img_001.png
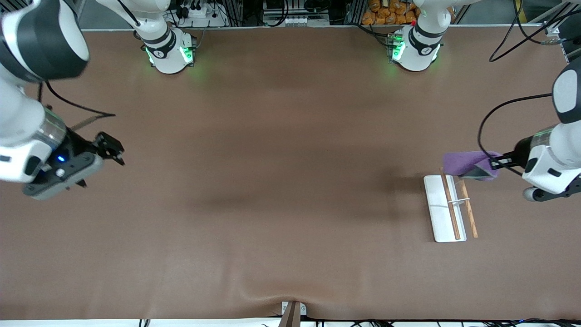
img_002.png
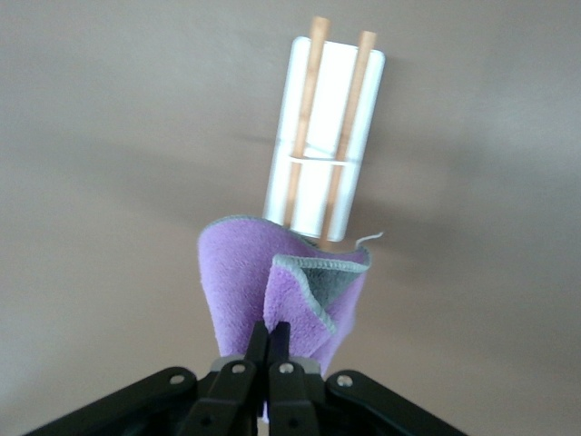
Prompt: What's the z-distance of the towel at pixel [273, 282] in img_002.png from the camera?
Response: Approx. 217 mm

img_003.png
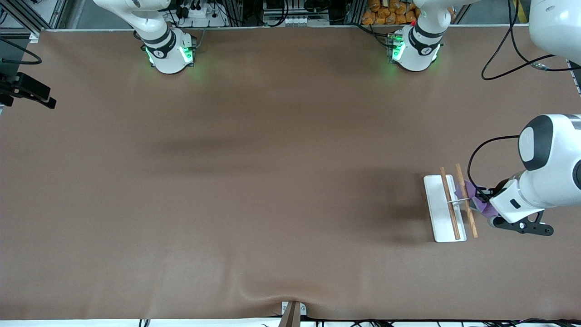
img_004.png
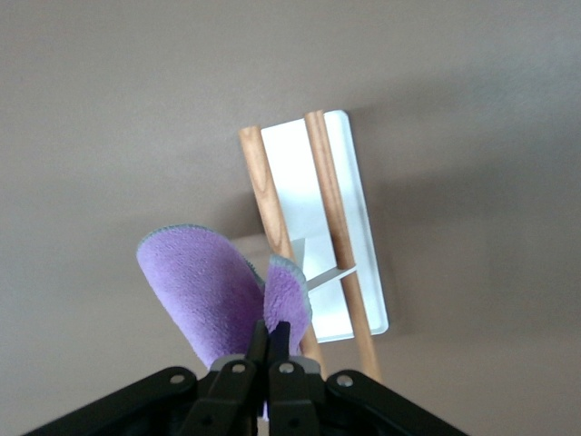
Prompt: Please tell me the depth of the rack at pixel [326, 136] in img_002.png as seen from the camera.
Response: Approx. 435 mm

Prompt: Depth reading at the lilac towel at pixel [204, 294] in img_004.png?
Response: Approx. 179 mm

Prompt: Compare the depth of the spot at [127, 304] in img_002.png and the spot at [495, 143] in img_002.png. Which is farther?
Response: The spot at [127, 304] in img_002.png

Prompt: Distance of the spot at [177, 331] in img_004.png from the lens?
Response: Approx. 420 mm

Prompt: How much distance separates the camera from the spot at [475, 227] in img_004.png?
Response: Approx. 353 mm

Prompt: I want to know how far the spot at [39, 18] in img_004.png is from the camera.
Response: Approx. 340 mm

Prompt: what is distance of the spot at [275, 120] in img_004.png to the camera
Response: Approx. 344 mm

